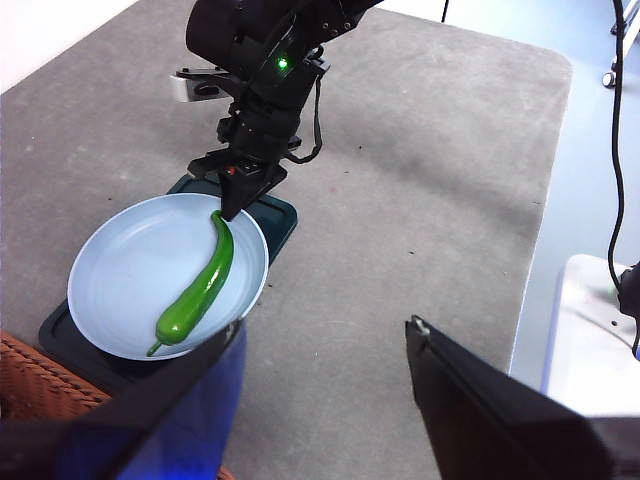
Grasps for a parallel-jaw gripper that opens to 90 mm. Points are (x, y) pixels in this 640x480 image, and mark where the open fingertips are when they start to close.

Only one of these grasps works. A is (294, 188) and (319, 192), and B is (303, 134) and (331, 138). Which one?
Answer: B

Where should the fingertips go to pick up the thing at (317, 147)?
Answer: [[305, 143], [328, 145]]

